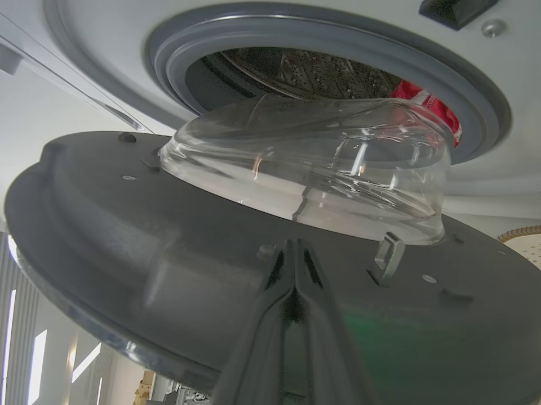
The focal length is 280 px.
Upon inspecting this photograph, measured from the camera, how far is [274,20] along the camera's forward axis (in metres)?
0.12

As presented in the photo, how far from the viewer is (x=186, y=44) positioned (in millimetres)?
168

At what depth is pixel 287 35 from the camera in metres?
0.13

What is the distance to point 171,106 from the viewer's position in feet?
1.06

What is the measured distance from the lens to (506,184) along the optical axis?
0.28 metres
